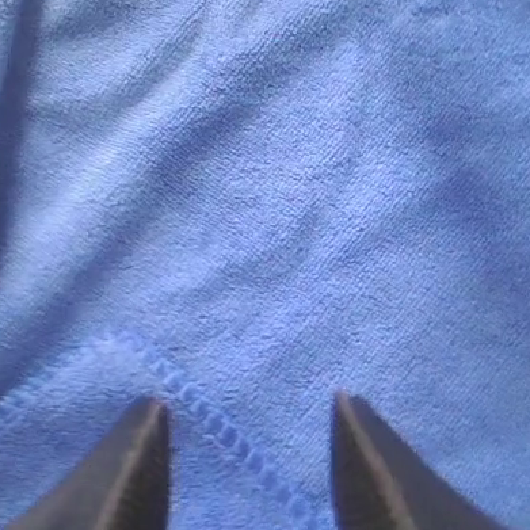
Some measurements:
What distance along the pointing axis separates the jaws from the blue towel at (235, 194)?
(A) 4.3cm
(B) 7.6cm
B
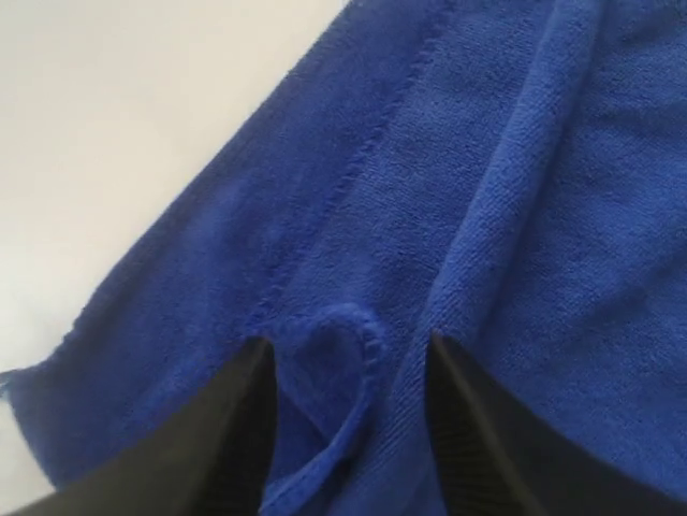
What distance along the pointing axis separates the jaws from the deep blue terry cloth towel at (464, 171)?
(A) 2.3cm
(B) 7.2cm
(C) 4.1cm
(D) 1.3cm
B
